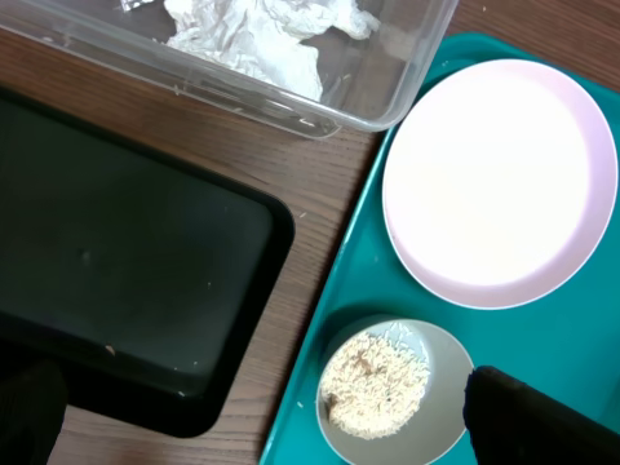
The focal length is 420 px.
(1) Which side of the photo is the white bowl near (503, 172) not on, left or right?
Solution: left
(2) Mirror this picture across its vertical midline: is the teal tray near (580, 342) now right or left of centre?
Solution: left
